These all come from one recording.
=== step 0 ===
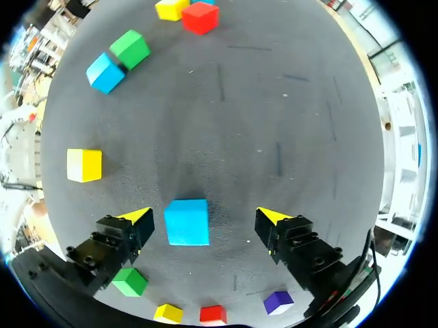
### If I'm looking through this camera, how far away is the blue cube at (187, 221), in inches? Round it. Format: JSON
{"answer_in": 4}

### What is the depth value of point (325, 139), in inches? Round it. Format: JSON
{"answer_in": 5}

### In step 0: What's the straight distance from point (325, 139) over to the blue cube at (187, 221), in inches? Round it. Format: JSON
{"answer_in": 6}

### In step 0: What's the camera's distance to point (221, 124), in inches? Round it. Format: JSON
{"answer_in": 5}

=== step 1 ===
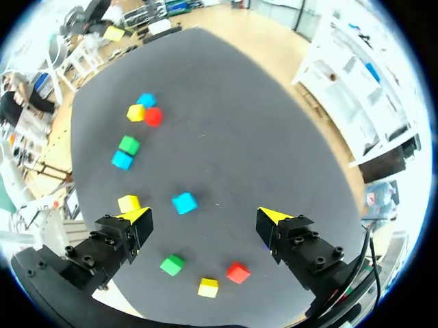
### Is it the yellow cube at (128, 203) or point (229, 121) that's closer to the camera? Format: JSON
{"answer": "yellow cube at (128, 203)"}

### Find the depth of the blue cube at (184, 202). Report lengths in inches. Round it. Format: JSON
{"answer_in": 10}

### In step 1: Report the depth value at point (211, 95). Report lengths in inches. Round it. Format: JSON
{"answer_in": 13}

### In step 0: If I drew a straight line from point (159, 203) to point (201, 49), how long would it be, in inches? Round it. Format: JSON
{"answer_in": 6}

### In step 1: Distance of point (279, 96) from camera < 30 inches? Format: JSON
{"answer": true}

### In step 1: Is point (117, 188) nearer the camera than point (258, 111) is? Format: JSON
{"answer": true}

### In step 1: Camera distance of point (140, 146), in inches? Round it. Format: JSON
{"answer_in": 12}

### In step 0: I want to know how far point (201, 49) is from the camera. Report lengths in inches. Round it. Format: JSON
{"answer_in": 5}

